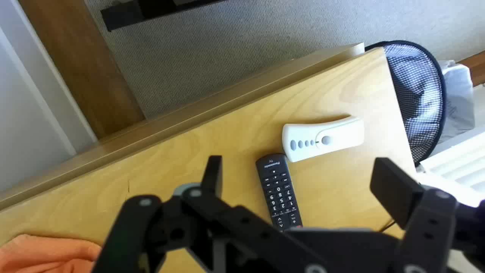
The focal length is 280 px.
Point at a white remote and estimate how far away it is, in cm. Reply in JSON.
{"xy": [324, 139], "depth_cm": 44.9}
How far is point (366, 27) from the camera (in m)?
1.240
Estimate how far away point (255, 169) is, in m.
0.474
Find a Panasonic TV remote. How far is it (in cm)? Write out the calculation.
Position in the image: (280, 190)
Opposite edges: (264, 195), (293, 188)
Size in the image = sqrt((293 - 264)^2 + (195 - 188)^2) = 30 px
Physical size ≈ 4.9 cm
Depth = focal length * physical size / size in the image = 280 * 4.9 / 30 = 45.7 cm
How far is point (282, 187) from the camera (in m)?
0.460
